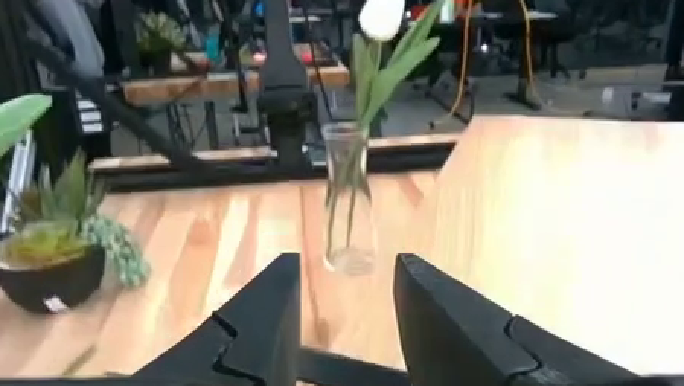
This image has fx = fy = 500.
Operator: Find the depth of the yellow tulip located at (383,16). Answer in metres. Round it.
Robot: around 0.40 metres
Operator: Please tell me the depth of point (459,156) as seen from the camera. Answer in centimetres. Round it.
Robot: around 37 centimetres
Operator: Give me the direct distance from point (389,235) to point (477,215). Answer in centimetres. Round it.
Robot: around 30 centimetres
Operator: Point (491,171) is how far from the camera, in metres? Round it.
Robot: around 0.34 metres
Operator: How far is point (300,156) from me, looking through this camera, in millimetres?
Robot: around 747 millimetres
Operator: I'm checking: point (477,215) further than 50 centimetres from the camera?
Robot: no
